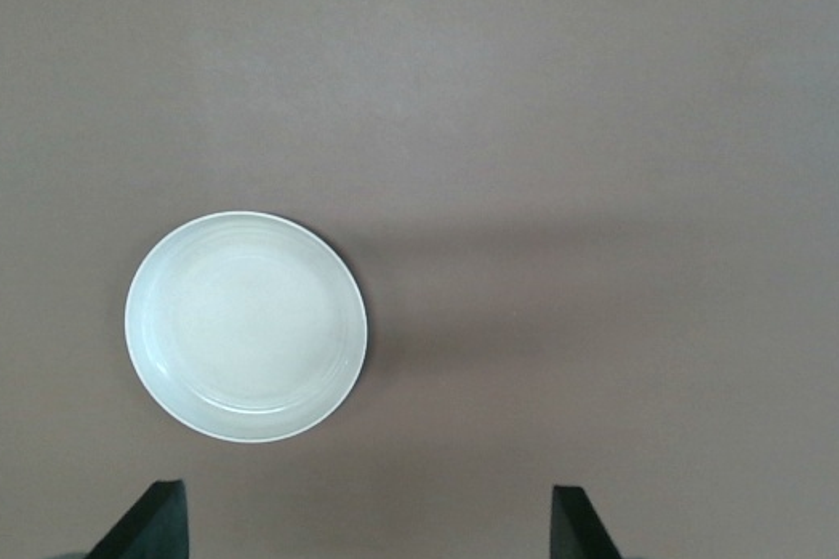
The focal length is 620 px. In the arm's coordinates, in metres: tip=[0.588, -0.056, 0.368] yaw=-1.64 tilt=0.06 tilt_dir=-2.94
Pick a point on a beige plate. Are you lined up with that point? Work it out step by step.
Beige plate: at (247, 327)
Where the gripper would land: (392, 270)
Error right in the picture ≈ -0.125 m
Error up in the picture ≈ -0.048 m
Picture right, in the arm's axes = (cos(yaw), sin(yaw)) = (cos(-1.64), sin(-1.64)) = (-0.069, -0.998)
Picture up, in the arm's axes = (-sin(yaw), cos(yaw)) = (0.998, -0.069)
Move = error right × picture right + error up × picture up = -0.125 × (-0.069, -0.998) + (-0.048) × (0.998, -0.069) = (-0.039, 0.128) m
New position = tip + move = (0.588, -0.056) + (-0.039, 0.128) = (0.549, 0.072) m
Distance to move = √((-0.039)² + 0.128²) = 0.134 m
Lined up (within 0.02 m)? 0.134 ≥ 0.02, so no
